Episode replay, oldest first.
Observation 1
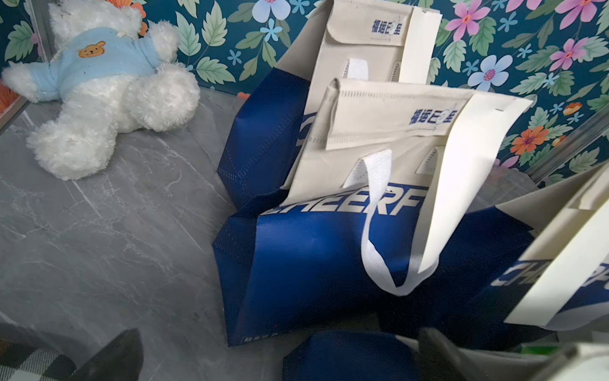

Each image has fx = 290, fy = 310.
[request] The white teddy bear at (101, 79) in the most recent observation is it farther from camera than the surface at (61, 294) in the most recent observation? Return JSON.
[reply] {"estimate": true}
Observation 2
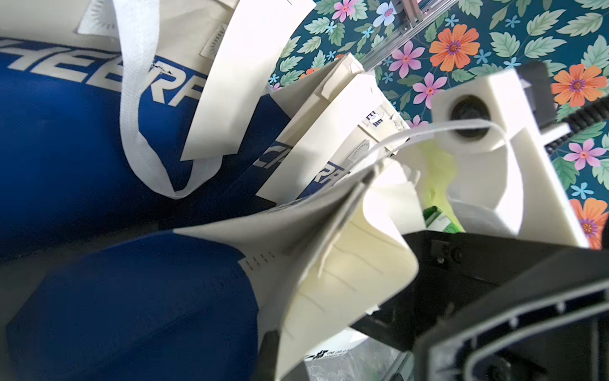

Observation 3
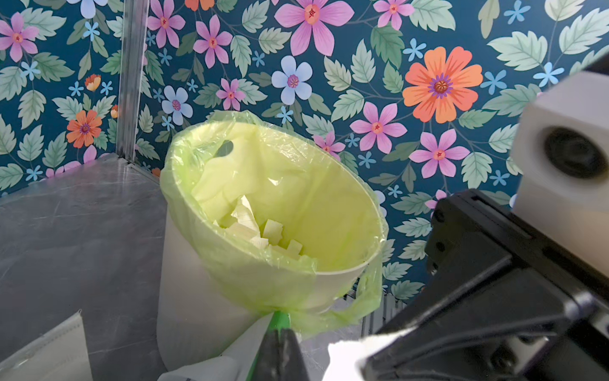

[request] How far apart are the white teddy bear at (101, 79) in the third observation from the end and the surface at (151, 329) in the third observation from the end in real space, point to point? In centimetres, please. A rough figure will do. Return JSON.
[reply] {"estimate_cm": 29}
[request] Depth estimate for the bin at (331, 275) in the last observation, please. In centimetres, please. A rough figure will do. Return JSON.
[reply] {"estimate_cm": 25}
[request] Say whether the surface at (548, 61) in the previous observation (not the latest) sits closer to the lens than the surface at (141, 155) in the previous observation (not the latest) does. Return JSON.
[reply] {"estimate": false}
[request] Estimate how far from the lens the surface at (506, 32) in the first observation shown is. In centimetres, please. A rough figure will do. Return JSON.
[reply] {"estimate_cm": 59}
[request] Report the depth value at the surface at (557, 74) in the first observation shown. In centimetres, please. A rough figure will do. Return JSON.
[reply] {"estimate_cm": 67}
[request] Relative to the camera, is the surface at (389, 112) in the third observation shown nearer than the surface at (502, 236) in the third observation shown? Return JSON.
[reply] {"estimate": false}
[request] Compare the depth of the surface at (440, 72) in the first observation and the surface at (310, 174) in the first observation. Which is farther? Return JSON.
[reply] {"estimate": "surface at (440, 72) in the first observation"}
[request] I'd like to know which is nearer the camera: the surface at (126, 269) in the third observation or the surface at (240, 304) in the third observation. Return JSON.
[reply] {"estimate": "surface at (240, 304) in the third observation"}
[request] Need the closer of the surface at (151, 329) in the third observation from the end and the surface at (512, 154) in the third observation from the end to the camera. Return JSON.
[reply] {"estimate": "surface at (151, 329) in the third observation from the end"}
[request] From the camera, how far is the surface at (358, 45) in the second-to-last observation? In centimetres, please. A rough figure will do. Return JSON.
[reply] {"estimate_cm": 85}
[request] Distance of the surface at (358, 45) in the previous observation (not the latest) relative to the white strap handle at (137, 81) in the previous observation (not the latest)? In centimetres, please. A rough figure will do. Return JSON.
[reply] {"estimate_cm": 82}
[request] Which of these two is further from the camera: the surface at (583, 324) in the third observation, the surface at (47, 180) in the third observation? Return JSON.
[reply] {"estimate": "surface at (47, 180) in the third observation"}
